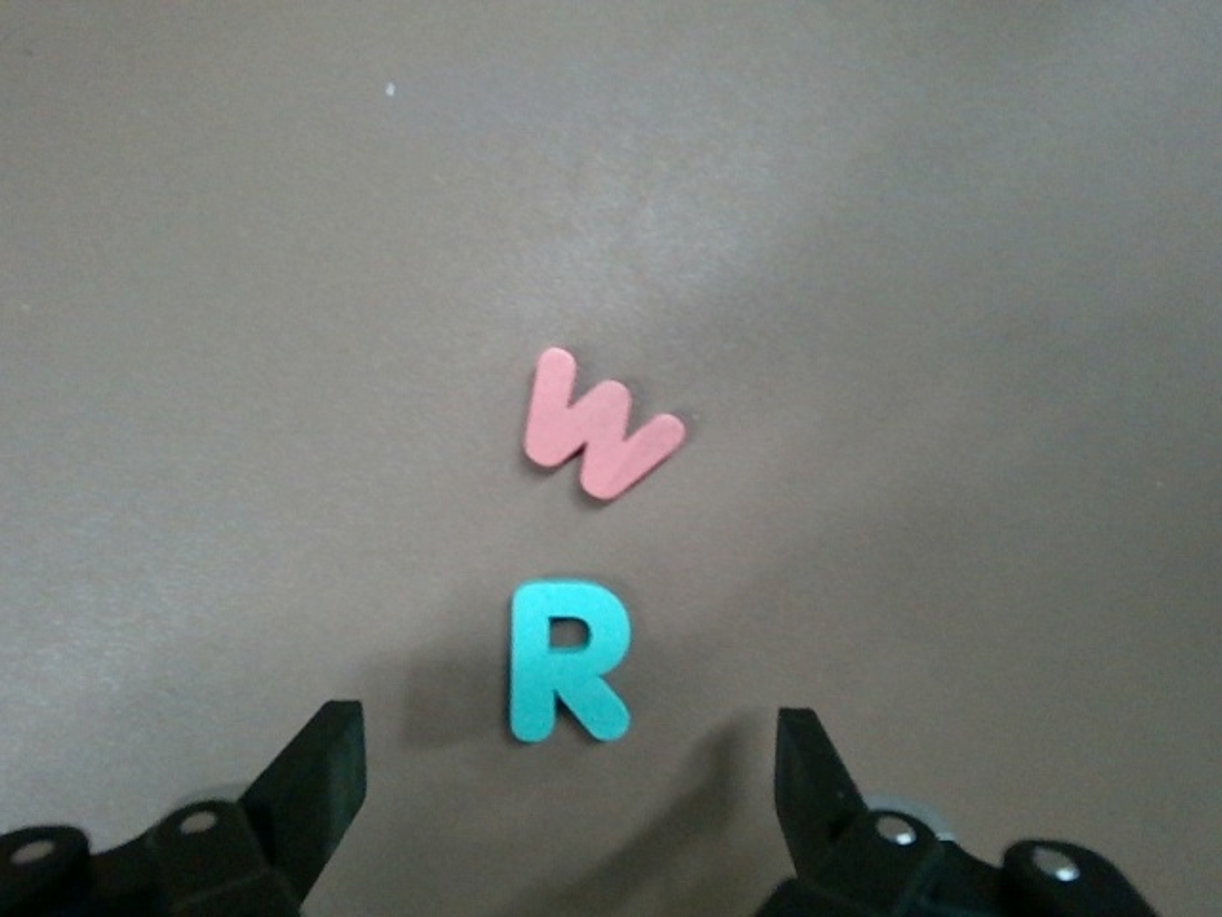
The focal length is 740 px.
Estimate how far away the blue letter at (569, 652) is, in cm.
16.2
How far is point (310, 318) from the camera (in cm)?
16.1
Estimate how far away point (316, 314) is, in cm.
16.1
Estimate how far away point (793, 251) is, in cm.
17.3
